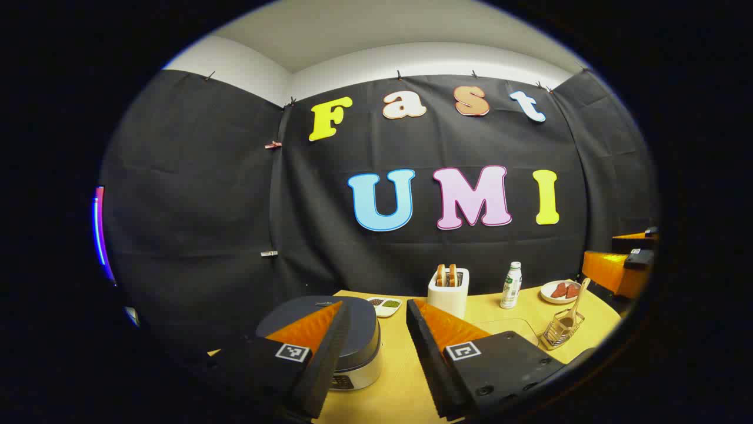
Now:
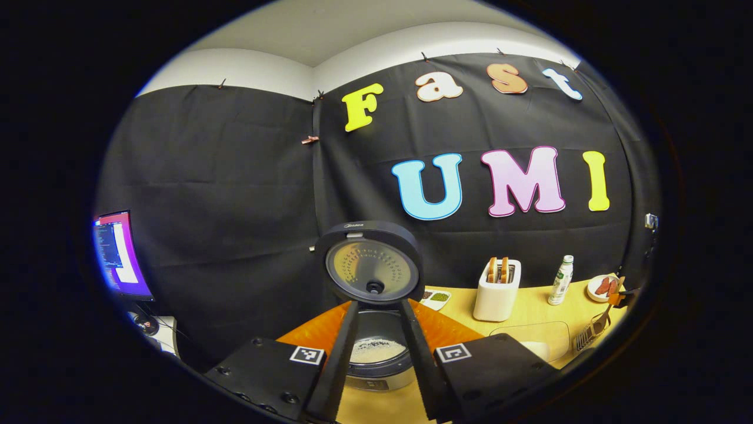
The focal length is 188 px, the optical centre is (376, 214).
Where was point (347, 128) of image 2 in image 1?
[311, 138]
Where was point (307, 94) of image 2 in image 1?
[280, 100]
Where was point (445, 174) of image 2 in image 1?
[397, 188]
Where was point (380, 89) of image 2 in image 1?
[349, 103]
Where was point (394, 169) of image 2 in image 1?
[350, 181]
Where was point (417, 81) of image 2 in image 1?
[386, 98]
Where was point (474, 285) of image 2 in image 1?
[423, 292]
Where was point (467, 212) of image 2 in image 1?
[416, 225]
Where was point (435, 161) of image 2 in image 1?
[390, 176]
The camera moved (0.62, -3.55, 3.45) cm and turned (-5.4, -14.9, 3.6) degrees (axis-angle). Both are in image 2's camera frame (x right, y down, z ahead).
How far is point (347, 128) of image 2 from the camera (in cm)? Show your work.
Same point in image 1: (311, 138)
Lens distortion: too large to triangulate
Estimated depth ≈ 100.1 cm
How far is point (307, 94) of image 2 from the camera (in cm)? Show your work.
Same point in image 1: (280, 100)
Lens distortion: too large to triangulate
Estimated depth ≈ 115.2 cm
